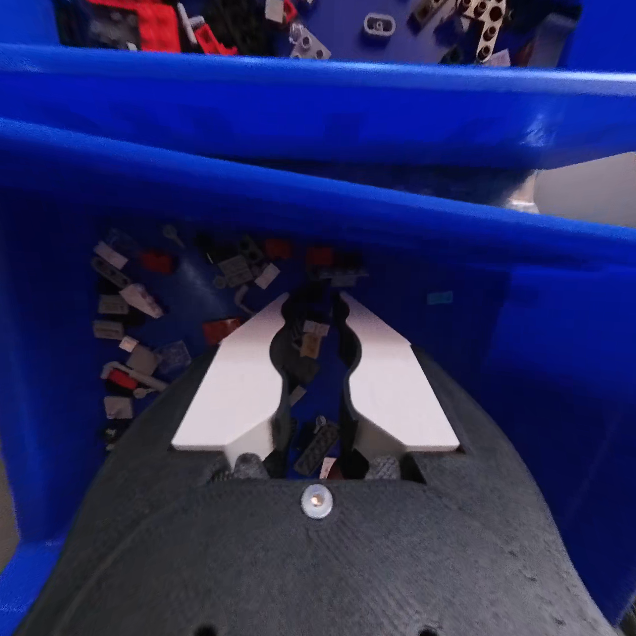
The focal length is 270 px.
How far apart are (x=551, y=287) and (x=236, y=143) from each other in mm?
178

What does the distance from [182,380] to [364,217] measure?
0.234 ft

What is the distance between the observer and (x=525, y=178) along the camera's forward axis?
0.16 meters

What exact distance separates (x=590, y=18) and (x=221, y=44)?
18.6 centimetres

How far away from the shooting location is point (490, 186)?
16.2 cm

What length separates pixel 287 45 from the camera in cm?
13.5

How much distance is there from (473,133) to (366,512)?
11.9cm

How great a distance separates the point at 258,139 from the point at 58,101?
0.188 feet

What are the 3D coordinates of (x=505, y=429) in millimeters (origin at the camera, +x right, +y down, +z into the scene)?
(119, 70, 169)

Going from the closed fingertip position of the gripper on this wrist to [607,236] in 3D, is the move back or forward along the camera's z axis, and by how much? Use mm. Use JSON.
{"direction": "back", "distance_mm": 82}

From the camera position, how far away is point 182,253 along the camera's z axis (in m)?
0.16

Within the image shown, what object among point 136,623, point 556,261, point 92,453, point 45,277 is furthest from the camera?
point 92,453

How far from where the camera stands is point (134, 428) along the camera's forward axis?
0.07 m

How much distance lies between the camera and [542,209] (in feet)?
0.55

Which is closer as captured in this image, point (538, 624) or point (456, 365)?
point (538, 624)

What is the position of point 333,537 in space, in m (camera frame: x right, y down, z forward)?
(0.003, 0.038, 0.046)

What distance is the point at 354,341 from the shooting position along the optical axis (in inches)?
3.92

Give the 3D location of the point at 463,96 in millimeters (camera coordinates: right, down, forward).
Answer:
(35, -54, 65)

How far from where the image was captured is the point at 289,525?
0.155 ft

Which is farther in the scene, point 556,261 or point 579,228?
point 556,261

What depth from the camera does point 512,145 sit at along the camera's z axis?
107 mm

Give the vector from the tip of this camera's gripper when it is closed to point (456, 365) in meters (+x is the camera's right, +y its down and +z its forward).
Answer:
(0.102, 0.049, 0.039)

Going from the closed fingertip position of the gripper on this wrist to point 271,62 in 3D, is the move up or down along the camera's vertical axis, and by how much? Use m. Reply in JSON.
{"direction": "up", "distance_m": 0.039}

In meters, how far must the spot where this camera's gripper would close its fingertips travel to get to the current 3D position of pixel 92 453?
0.18

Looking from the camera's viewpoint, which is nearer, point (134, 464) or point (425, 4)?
point (134, 464)

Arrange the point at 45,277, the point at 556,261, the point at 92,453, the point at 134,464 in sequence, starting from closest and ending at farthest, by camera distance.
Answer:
the point at 134,464 → the point at 556,261 → the point at 45,277 → the point at 92,453

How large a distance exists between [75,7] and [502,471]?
24.8cm
